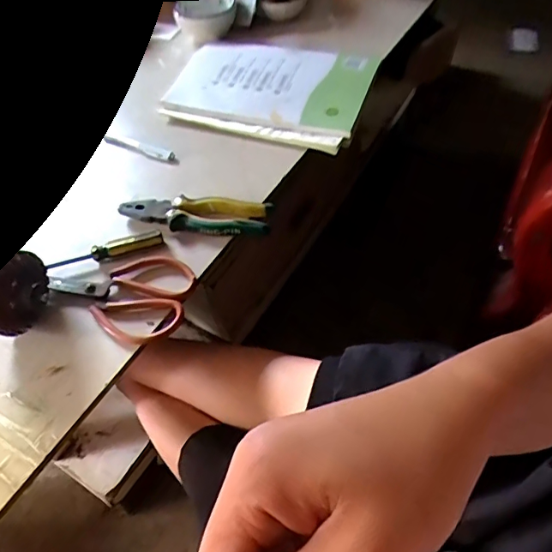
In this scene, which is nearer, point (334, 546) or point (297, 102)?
point (334, 546)

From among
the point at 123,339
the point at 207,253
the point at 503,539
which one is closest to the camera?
the point at 503,539

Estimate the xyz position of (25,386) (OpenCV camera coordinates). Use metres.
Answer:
(-0.253, 0.111, 0.490)

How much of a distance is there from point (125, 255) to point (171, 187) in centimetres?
15.2

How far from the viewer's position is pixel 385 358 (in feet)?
1.578

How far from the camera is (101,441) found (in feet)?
2.629

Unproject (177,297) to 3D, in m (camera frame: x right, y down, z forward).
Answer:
(-0.108, 0.023, 0.530)

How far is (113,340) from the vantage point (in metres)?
0.514

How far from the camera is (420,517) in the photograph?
0.154m

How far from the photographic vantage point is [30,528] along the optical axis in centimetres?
81.0

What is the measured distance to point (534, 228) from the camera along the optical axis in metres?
0.546

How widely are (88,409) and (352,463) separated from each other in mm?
388

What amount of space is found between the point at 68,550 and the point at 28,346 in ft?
1.582

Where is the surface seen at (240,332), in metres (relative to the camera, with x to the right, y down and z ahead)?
(-0.064, 0.100, 0.866)

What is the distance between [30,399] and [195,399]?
20.2cm

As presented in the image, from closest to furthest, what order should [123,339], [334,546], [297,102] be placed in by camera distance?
[334,546]
[123,339]
[297,102]

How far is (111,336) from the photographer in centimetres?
51.6

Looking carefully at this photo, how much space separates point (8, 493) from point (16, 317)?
7.09 inches

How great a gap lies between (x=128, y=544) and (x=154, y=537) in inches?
1.75

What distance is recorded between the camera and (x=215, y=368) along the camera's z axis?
0.585 metres

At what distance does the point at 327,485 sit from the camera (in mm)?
159

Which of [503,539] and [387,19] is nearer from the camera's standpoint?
[503,539]

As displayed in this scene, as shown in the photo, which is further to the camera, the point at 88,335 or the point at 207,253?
the point at 207,253
